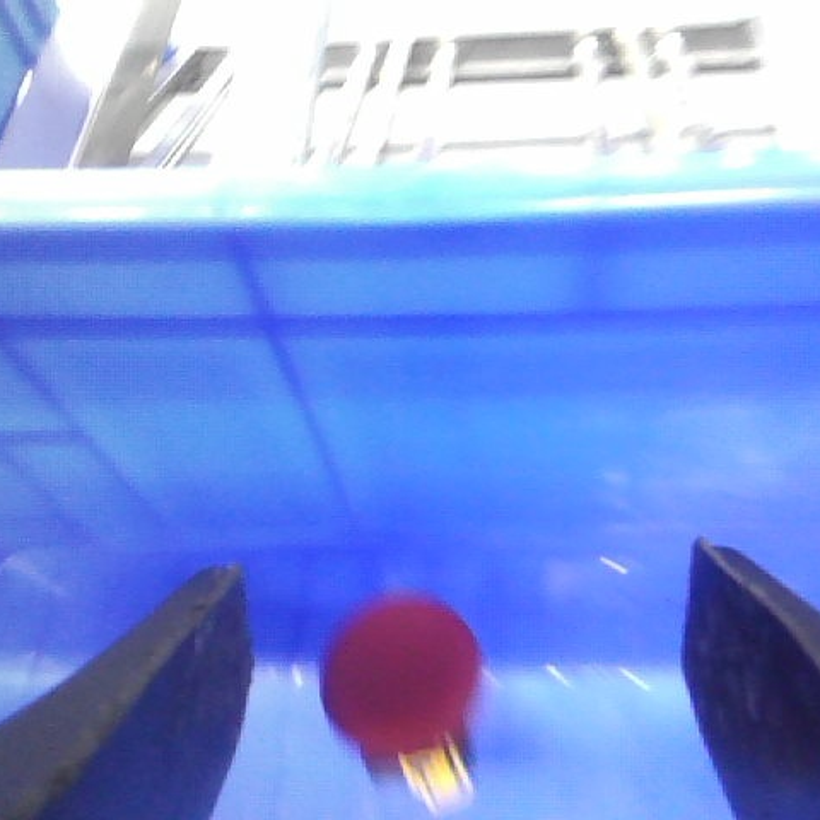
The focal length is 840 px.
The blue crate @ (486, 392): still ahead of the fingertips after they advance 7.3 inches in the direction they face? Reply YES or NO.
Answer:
NO
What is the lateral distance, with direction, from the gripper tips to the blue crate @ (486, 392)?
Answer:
right 0.2 inches
